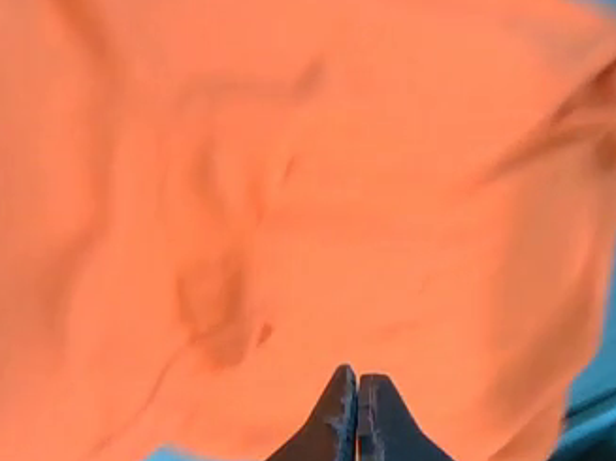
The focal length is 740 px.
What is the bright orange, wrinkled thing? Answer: A piece of cloth
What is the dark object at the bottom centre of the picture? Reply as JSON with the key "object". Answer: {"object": "gripper fingers"}
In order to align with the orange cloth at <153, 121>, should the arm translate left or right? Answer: Left.
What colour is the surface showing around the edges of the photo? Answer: Blue
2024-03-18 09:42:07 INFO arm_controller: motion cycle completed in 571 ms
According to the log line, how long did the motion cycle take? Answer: The motion cycle took 571 ms.
